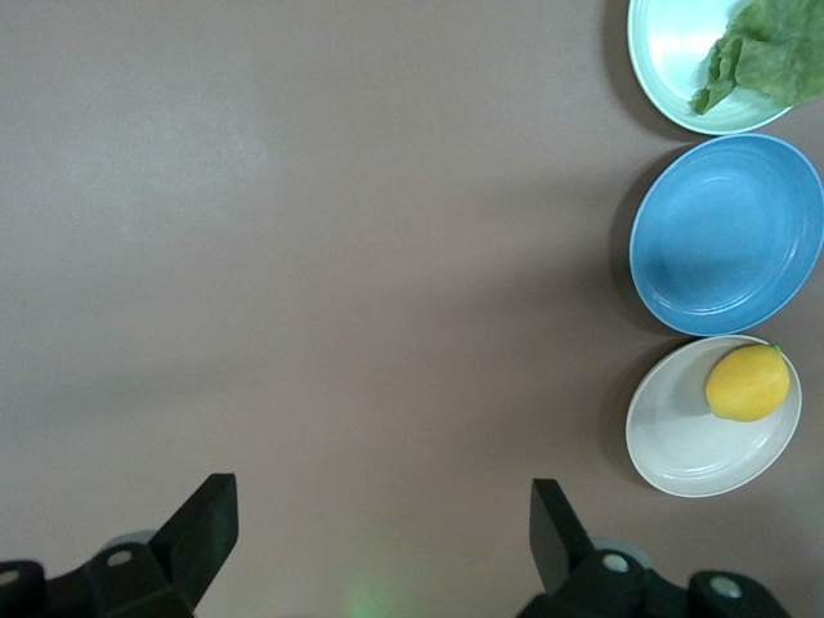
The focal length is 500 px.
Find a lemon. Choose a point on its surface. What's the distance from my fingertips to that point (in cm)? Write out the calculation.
Where the fingertips would meet: at (384, 503), depth ≈ 16.4 cm
Lemon: at (747, 383), depth ≈ 49.5 cm
Ahead = object depth - fingertip depth = 49.5 - 16.4 = 33.1 cm
Right of the fingertips ≈ 34.2 cm
Down from the fingertips ≈ 0.6 cm
Distance = √(ahead² + right² + down²) = √(33.1² + 34.2² + 0.6²) = 47.6 cm
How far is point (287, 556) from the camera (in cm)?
57.8
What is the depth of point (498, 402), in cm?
54.0
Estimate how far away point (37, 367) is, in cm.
49.4
